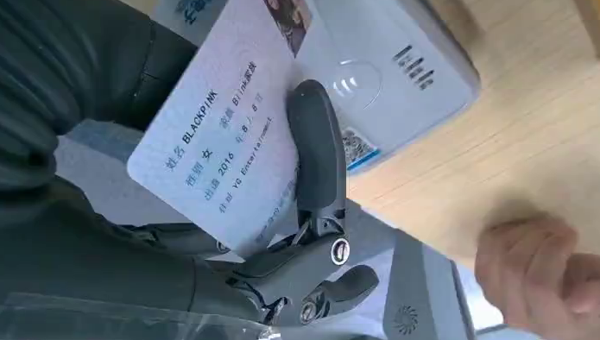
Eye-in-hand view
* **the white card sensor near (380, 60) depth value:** 15.2 cm.
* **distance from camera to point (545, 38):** 17.1 cm.
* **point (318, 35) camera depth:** 13.8 cm.
